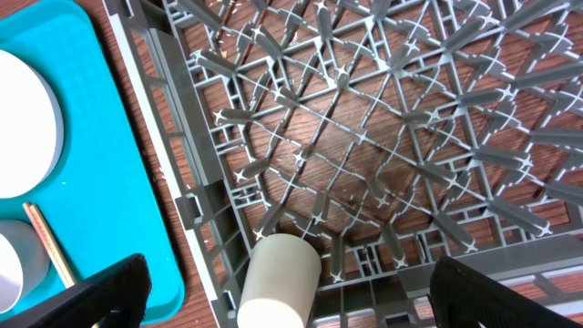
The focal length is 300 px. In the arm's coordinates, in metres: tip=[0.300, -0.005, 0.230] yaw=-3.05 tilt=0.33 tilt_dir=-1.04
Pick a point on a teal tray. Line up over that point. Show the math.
Teal tray: pixel (94, 199)
Spot straight below the gripper: (321, 166)
Error right in the image ≈ -0.291 m
Error up in the image ≈ -0.051 m
Image right, in the arm's axes = (cos(yaw), sin(yaw)) = (cos(-3.05), sin(-3.05)) = (-0.996, -0.091)
Image up, in the arm's axes = (-sin(yaw), cos(yaw)) = (0.091, -0.996)
Move = error right * image right + error up * image up = -0.291 * (-0.996, -0.091) + (-0.051) * (0.091, -0.996) = (0.285, 0.077) m
New position = tip + move = (0.300, -0.005) + (0.285, 0.077) = (0.585, 0.072) m
Length of the move = sqrt(0.285^2 + 0.077^2) = 0.295 m
Lined up to begin with (within 0.02 m)? 0.295 >= 0.02, so no
